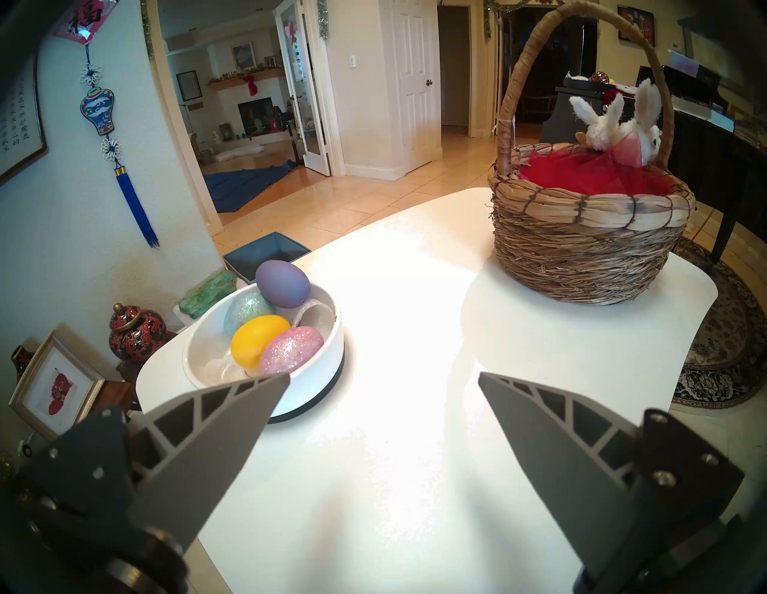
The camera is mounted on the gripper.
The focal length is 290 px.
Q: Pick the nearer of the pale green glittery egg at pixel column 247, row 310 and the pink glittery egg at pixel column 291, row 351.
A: pink glittery egg
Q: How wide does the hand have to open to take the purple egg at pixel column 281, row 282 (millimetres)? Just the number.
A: 53
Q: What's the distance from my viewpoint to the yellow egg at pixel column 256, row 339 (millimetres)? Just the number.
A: 232
